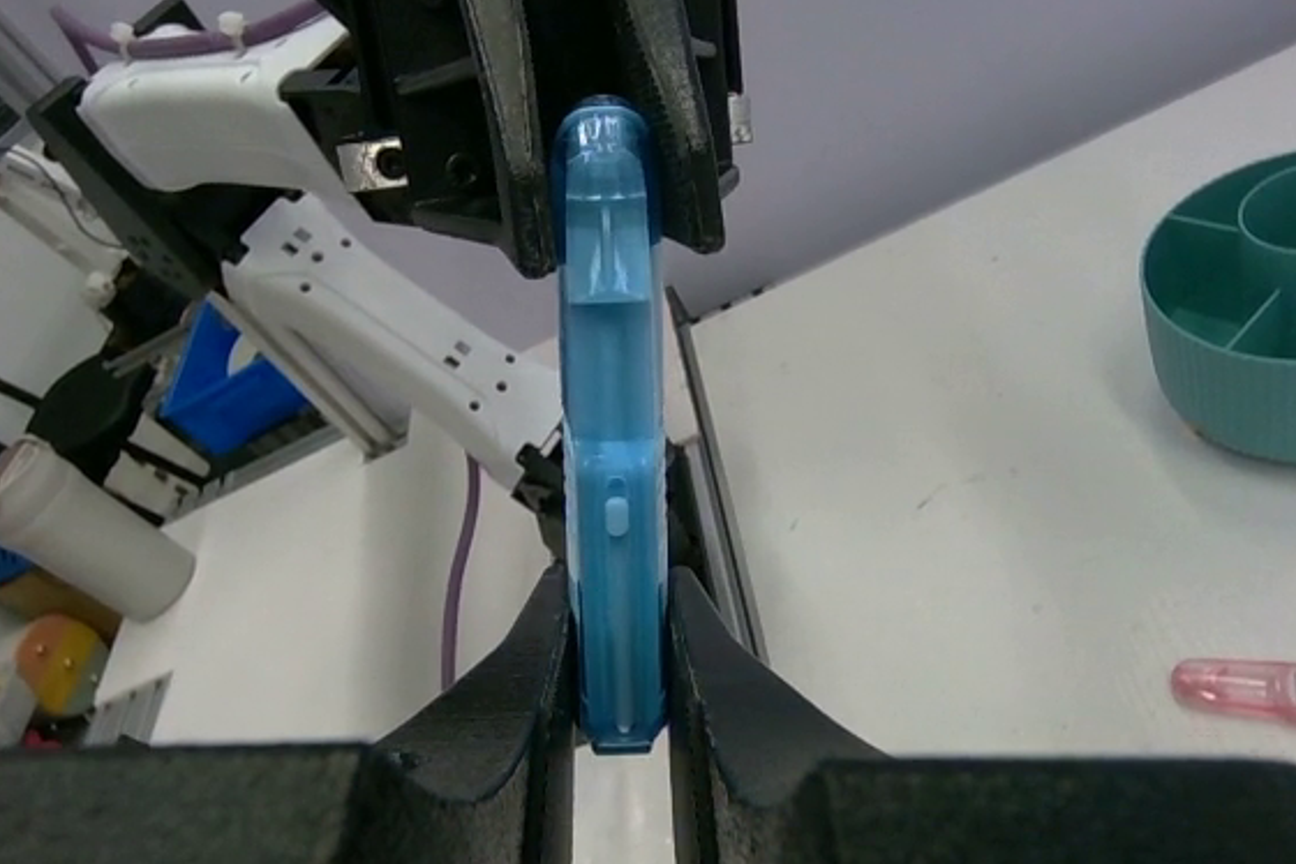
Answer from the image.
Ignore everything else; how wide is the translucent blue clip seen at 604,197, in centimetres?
1.2 cm
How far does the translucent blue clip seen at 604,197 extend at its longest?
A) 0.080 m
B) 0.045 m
A
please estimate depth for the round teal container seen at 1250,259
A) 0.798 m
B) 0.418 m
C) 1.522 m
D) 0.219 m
B
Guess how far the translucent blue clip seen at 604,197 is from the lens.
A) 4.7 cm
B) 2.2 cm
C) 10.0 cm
C
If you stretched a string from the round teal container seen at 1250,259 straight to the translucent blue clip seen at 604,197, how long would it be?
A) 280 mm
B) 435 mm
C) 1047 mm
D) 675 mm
B
